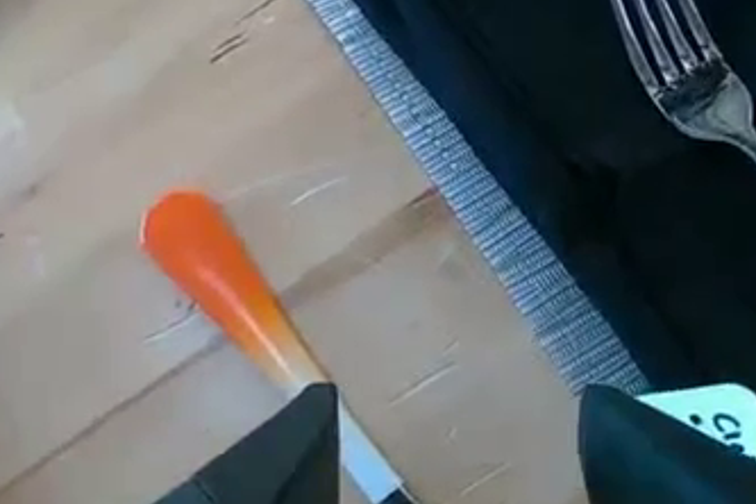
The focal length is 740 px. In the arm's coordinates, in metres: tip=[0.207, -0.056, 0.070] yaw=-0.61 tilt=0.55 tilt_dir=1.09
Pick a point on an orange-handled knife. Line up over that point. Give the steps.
Orange-handled knife: pixel (228, 287)
Spot straight below the gripper: (456, 425)
Error right in the picture ≈ -0.062 m
Error up in the picture ≈ 0.037 m
Picture right, in the arm's axes = (cos(yaw), sin(yaw)) = (cos(-0.61), sin(-0.61)) = (0.820, -0.573)
Picture up, in the arm's axes = (-sin(yaw), cos(yaw)) = (0.573, 0.820)
Move = error right × picture right + error up × picture up = -0.062 × (0.820, -0.573) + 0.037 × (0.573, 0.820) = (-0.030, 0.066) m
New position = tip + move = (0.207, -0.056) + (-0.030, 0.066) = (0.177, 0.010) m
Distance to move = √((-0.030)² + 0.066²) = 0.072 m
Lined up to begin with (within 0.02 m)? 0.072 ≥ 0.02, so no
